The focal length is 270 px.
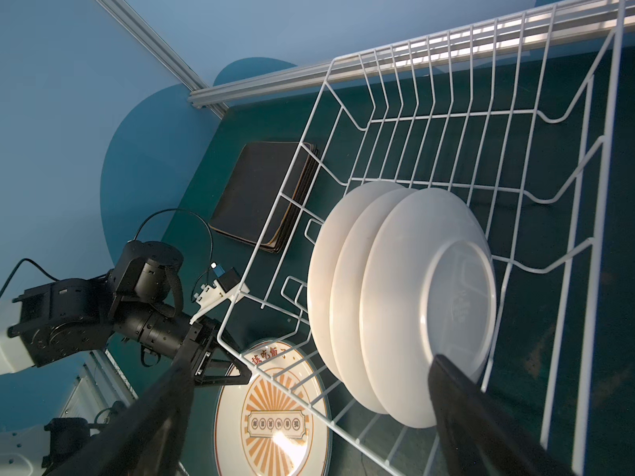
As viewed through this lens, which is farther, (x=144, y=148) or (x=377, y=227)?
(x=144, y=148)

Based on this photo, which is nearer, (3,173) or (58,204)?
(3,173)

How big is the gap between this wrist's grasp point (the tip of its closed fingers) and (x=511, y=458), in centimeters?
5.8

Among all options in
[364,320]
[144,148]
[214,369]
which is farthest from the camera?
[144,148]

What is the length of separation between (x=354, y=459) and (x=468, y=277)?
24.1cm

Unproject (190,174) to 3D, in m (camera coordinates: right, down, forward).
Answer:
(-0.398, -0.186, 0.800)

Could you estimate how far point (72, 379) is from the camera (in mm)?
675

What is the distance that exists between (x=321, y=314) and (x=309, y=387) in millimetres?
196

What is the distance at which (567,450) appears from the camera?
26.0 centimetres

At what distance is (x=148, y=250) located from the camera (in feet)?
1.07

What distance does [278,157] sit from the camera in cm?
53.0

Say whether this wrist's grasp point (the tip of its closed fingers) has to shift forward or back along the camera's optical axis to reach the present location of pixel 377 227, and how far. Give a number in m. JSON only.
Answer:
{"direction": "forward", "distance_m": 0.126}

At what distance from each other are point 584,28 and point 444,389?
0.41 meters

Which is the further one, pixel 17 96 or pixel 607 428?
pixel 17 96

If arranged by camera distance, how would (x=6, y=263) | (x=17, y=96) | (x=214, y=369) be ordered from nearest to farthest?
1. (x=214, y=369)
2. (x=17, y=96)
3. (x=6, y=263)

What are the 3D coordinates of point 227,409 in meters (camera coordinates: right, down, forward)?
(-0.142, 0.248, 0.422)

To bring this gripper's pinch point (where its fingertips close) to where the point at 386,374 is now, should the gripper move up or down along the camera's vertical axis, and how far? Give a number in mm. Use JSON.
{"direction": "down", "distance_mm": 53}

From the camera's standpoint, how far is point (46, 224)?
568 mm

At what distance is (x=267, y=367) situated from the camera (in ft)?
1.35

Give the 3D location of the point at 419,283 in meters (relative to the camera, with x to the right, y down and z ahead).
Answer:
(0.081, 0.033, 0.222)

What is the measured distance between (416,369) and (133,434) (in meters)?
0.20

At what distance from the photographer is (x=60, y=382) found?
0.66 meters

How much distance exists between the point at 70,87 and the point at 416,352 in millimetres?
818

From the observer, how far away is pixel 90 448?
5.9 centimetres

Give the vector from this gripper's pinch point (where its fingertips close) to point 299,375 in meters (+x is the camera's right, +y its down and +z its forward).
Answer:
(-0.021, 0.132, 0.282)

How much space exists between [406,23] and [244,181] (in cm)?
38.9

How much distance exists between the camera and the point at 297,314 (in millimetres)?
429
